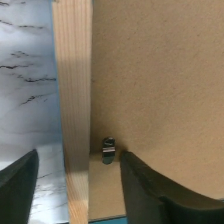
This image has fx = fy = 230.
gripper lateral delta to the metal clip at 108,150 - right by 0.018 m
